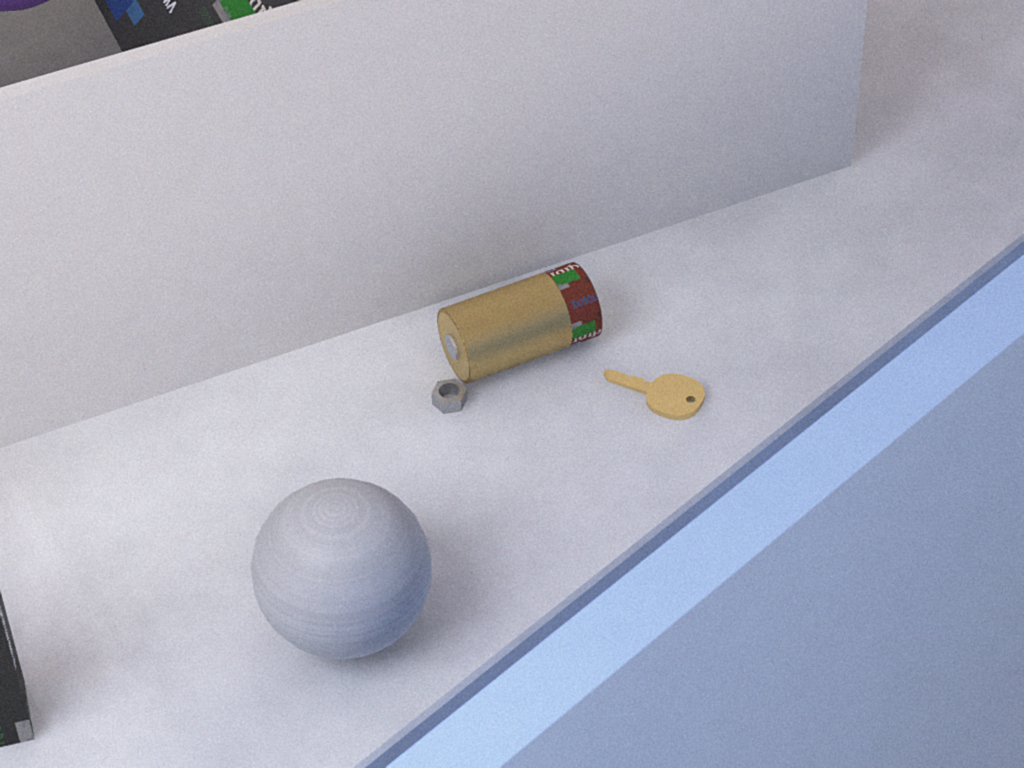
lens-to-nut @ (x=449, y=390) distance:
102.6 cm.
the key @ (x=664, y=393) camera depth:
102.1 cm.
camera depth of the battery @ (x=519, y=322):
101.5 cm.
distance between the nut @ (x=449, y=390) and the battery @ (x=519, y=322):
4.1 cm.
